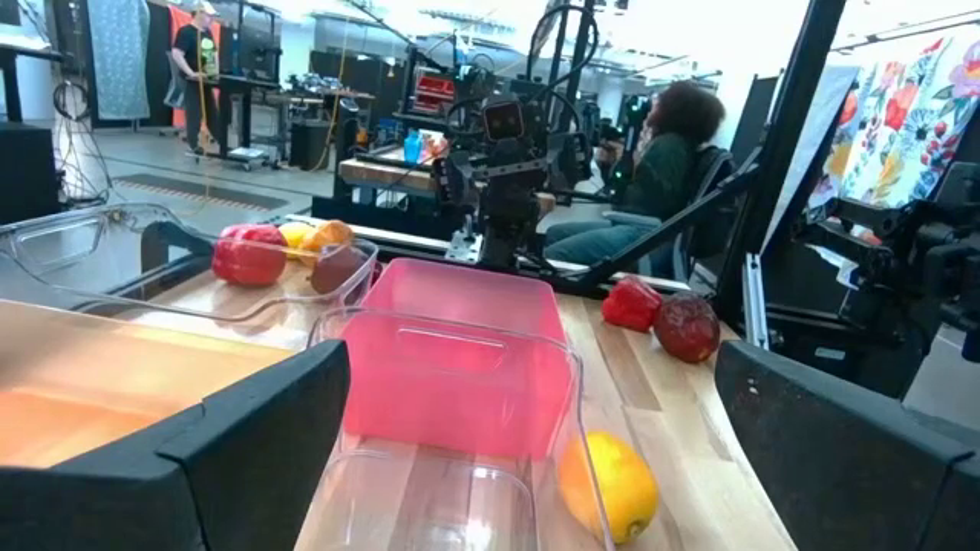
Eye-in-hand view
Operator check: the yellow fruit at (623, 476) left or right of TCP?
right
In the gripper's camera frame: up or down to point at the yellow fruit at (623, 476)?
down
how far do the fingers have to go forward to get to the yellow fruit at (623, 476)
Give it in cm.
15.3
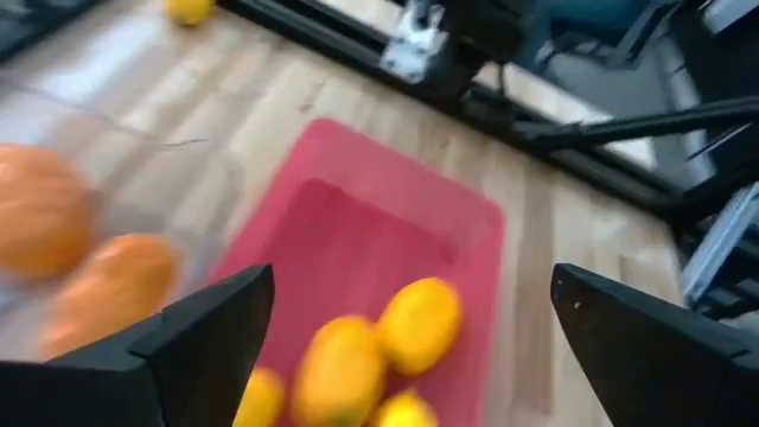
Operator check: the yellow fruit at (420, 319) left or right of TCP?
right
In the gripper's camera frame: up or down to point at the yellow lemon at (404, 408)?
down
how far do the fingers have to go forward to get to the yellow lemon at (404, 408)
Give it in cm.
9.6
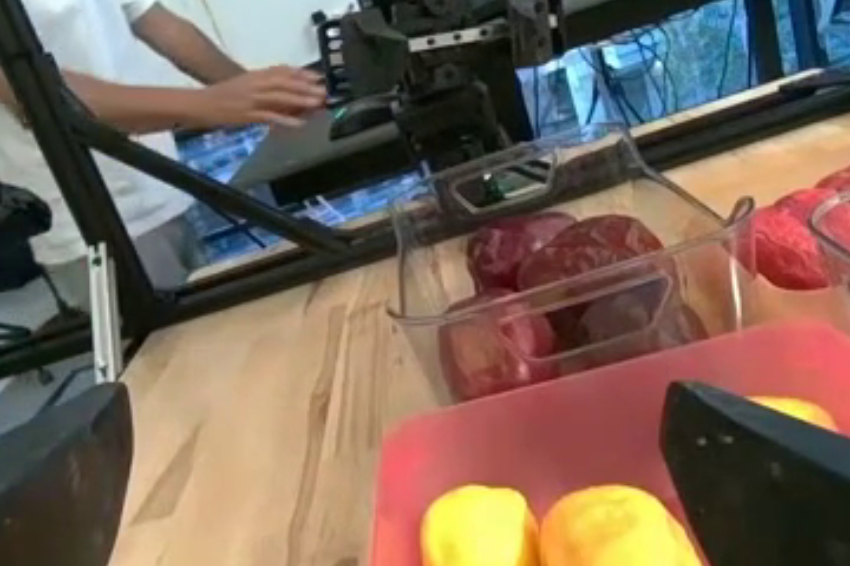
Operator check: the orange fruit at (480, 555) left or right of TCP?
right
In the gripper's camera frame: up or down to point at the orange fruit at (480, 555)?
down
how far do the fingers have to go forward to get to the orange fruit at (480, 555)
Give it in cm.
13.8
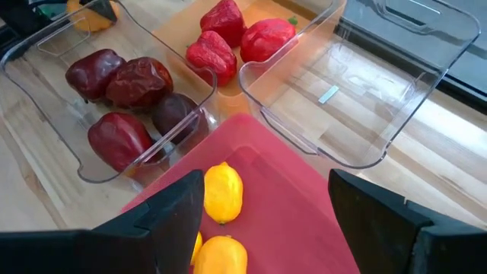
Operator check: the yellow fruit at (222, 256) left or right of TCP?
left
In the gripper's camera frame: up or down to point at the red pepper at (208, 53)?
up
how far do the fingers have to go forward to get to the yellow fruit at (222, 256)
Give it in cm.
9.3
